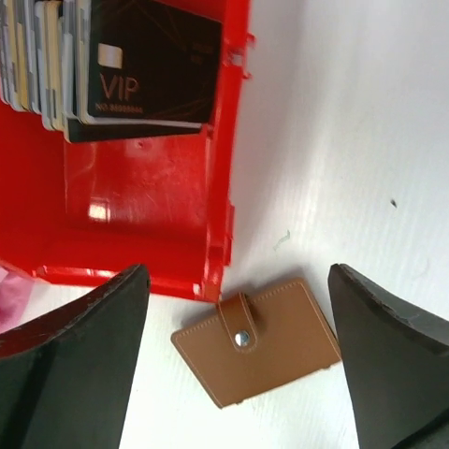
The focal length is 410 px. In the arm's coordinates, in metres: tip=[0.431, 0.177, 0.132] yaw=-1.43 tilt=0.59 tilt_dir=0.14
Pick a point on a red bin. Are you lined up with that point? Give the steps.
Red bin: at (127, 215)
Spot straight below the gripper: (240, 196)
Error right in the picture ~ -0.076 m
Error up in the picture ~ -0.013 m
Picture right, in the arm's axes = (cos(yaw), sin(yaw)) = (cos(-1.43), sin(-1.43)) = (0.140, -0.990)
Picture up, in the arm's axes = (-sin(yaw), cos(yaw)) = (0.990, 0.140)
Move = error right * picture right + error up * picture up = -0.076 * (0.140, -0.990) + (-0.013) * (0.990, 0.140) = (-0.024, 0.073) m
Target = tip + move = (0.431, 0.177) + (-0.024, 0.073) = (0.407, 0.250) m
Length of the move = sqrt((-0.024)**2 + 0.073**2) = 0.077 m
Lined up (within 0.02 m)? 0.077 >= 0.02, so no
